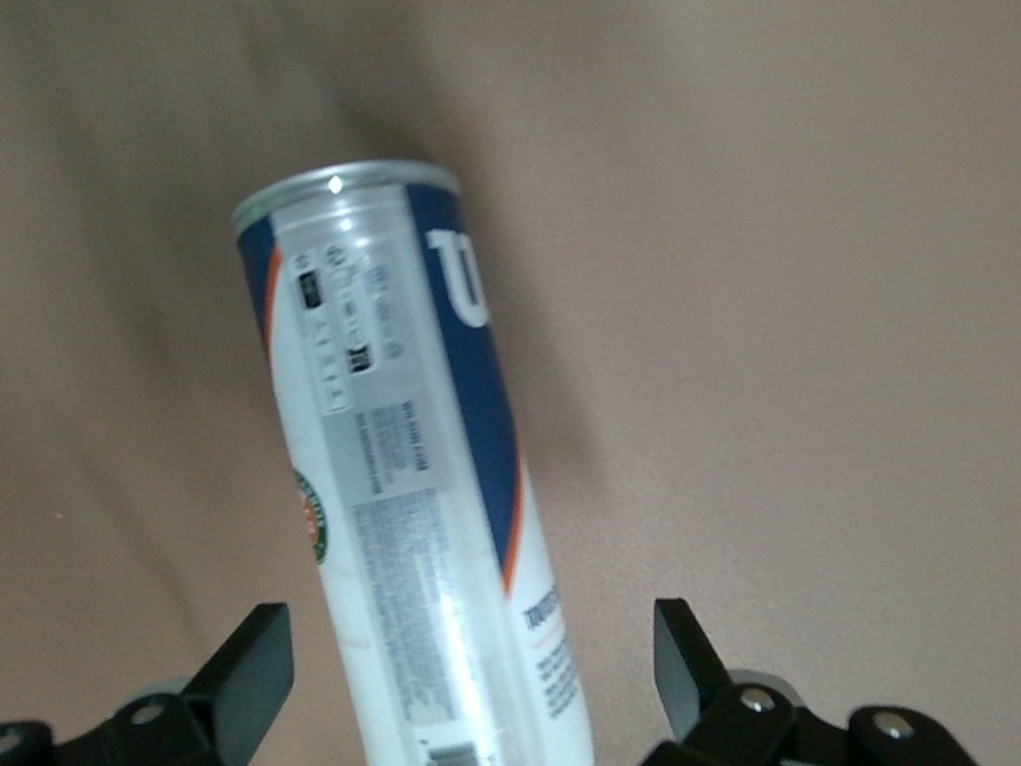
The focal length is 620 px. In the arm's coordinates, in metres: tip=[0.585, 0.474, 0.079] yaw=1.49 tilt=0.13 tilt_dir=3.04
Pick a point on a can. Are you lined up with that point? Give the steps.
Can: at (418, 527)
Going straight down, the gripper lands at: (473, 606)
Error right in the picture ≈ -0.015 m
Error up in the picture ≈ 0.022 m
Picture right, in the arm's axes = (cos(yaw), sin(yaw)) = (cos(1.49), sin(1.49)) = (0.081, 0.997)
Picture up, in the arm's axes = (-sin(yaw), cos(yaw)) = (-0.997, 0.081)
Move = error right × picture right + error up × picture up = -0.015 × (0.081, 0.997) + 0.022 × (-0.997, 0.081) = (-0.023, -0.013) m
Target = tip + move = (0.585, 0.474) + (-0.023, -0.013) = (0.562, 0.461) m
Distance to move = √((-0.023)² + (-0.013)²) = 0.026 m
Lined up (within 0.02 m)? 0.026 ≥ 0.02, so no
